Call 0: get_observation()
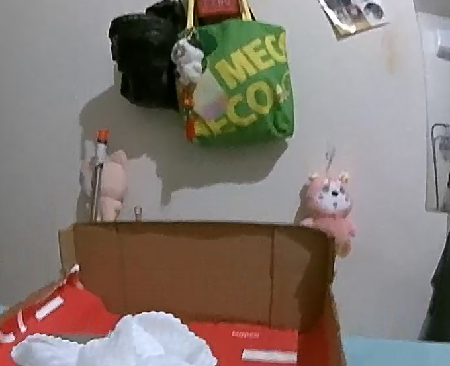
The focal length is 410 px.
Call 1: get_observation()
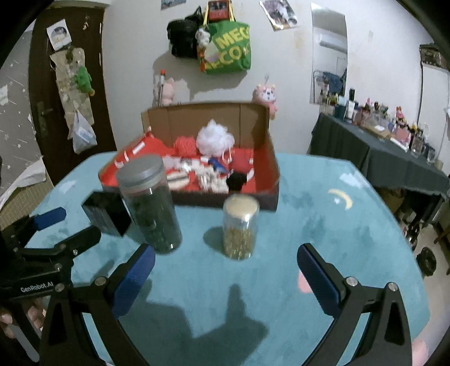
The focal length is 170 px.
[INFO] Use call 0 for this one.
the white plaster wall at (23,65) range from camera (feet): 4.8
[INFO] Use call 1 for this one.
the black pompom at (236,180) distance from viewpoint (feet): 1.0
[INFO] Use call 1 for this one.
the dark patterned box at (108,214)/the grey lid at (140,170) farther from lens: dark patterned box
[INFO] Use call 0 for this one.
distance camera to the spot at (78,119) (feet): 4.7
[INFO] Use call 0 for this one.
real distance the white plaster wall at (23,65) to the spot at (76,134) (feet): 1.3
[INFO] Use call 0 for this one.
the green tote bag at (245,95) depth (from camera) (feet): 3.8
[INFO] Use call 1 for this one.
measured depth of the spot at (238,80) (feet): 3.3
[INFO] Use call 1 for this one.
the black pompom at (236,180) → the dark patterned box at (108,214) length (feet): 0.7
